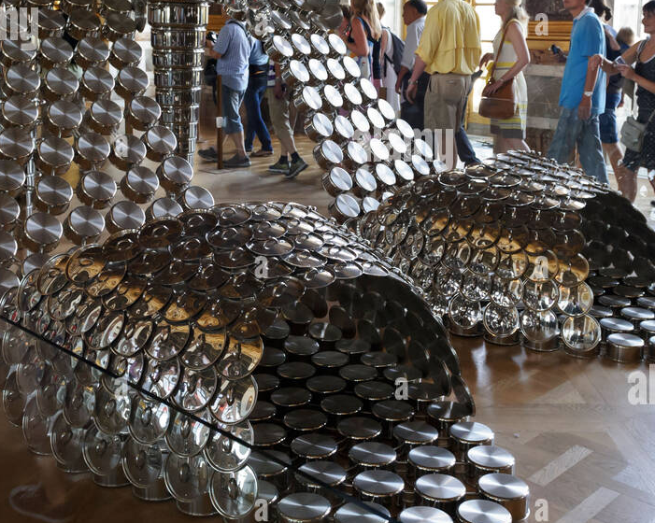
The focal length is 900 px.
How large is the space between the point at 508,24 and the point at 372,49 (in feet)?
6.77

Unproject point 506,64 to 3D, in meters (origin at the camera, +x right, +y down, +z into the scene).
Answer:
(1.10, -1.21, 5.38)

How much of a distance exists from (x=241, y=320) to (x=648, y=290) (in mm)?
2309

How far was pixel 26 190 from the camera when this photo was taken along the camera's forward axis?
3025 mm

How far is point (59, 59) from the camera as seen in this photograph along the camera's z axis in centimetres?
306

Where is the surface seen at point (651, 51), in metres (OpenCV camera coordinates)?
(1.85, -1.19, 4.93)

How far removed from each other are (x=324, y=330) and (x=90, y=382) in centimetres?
170

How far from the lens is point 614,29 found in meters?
7.80

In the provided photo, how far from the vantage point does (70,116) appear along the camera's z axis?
307cm

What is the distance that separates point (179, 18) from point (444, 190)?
1209mm

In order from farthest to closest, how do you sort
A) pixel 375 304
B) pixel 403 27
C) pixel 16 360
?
pixel 403 27
pixel 375 304
pixel 16 360

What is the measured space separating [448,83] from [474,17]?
18.3 inches

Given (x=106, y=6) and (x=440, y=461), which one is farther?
(x=106, y=6)

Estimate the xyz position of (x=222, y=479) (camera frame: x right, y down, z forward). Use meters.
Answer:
(-0.22, 0.46, 1.98)

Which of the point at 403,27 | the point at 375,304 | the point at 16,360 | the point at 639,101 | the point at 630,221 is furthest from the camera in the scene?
the point at 403,27

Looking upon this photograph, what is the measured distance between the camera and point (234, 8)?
3.69m

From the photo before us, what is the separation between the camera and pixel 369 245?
8.93ft

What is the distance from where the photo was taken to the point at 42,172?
3044mm

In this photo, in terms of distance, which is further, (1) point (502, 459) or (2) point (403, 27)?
(2) point (403, 27)

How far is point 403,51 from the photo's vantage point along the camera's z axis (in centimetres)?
752

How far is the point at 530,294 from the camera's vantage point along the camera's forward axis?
3295 mm

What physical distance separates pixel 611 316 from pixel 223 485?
85.1 inches

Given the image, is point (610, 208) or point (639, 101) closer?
point (610, 208)
